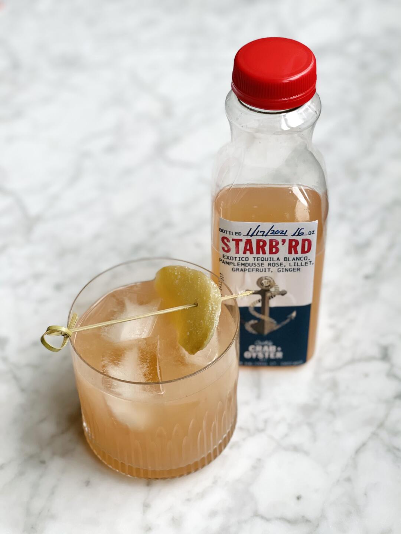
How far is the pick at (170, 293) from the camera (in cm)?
50.9
